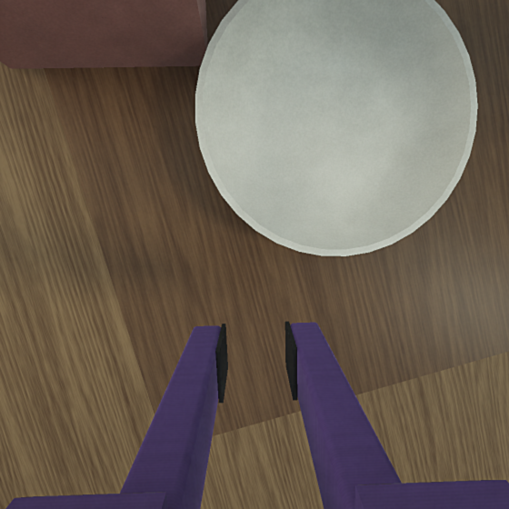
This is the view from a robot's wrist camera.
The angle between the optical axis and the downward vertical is 6°.
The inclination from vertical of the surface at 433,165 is 41°.
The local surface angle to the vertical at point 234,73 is 47°.
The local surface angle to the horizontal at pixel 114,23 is 90°.
